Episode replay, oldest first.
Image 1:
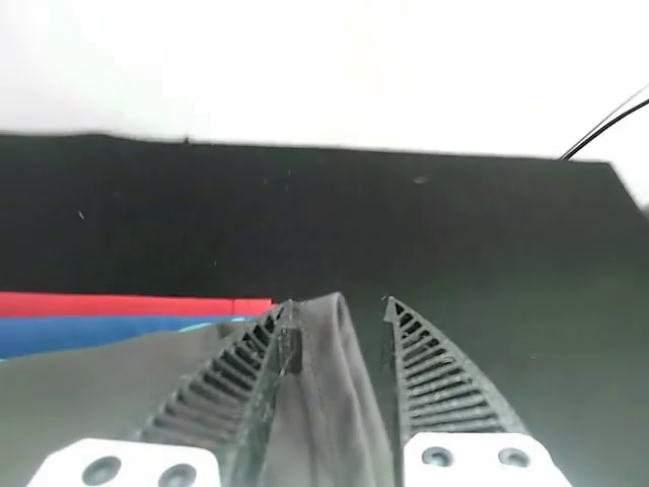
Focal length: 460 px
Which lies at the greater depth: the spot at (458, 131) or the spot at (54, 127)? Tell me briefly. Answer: The spot at (458, 131) lies farther out.
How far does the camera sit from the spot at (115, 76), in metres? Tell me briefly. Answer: I'd estimate 0.28 metres.
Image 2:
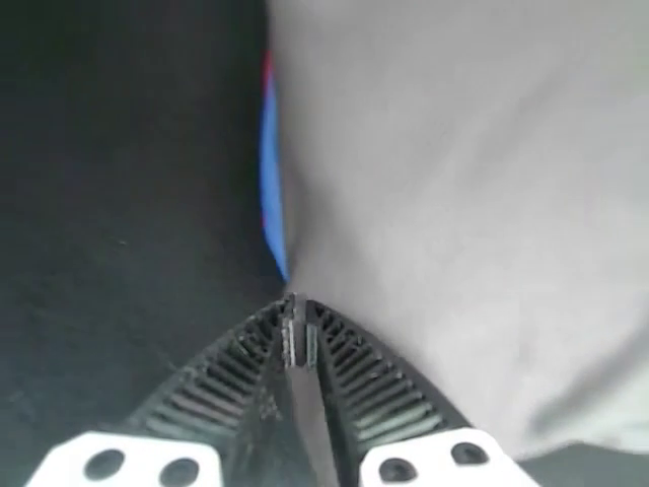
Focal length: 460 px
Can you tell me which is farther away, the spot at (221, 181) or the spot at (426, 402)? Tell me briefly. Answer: That's the spot at (221, 181).
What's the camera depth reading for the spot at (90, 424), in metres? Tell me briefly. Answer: Maybe 0.22 metres.
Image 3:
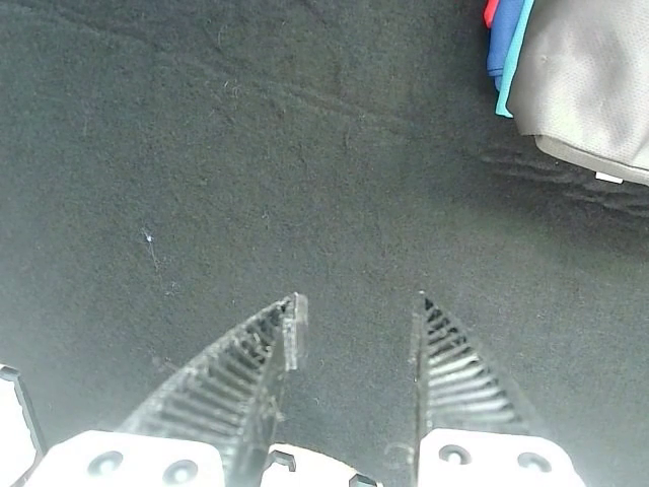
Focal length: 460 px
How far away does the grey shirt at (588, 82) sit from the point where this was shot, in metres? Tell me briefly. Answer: Looks like 0.19 metres.
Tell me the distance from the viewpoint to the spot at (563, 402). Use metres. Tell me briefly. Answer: 0.29 metres from the camera.
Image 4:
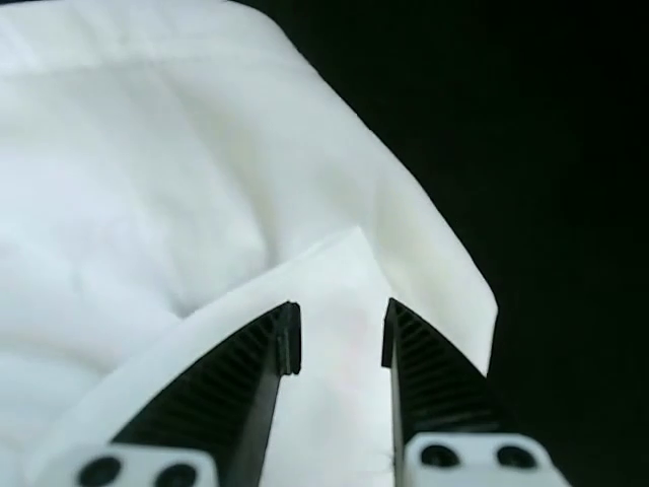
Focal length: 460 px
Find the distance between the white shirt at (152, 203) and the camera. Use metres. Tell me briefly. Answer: That's 0.17 metres.
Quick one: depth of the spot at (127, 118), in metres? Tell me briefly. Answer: Maybe 0.17 metres.
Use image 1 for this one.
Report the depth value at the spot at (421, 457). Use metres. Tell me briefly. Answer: It's roughly 0.07 metres from the lens.
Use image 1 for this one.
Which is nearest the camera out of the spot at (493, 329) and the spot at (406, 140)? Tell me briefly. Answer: That's the spot at (493, 329).
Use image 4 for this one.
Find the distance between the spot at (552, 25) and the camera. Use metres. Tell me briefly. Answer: It's 0.16 metres away.
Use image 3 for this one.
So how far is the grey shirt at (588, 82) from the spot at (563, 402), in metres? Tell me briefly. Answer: Roughly 0.20 metres.
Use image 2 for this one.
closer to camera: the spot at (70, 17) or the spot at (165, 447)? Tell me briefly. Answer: The spot at (165, 447), it seems.
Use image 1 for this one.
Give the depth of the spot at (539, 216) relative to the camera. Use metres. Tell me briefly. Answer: Somewhere near 0.34 metres.
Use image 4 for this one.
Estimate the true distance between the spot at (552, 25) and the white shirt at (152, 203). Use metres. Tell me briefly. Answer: Around 0.16 metres, point to point.
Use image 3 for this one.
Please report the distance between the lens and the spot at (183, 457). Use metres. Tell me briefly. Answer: Somewhere near 0.07 metres.
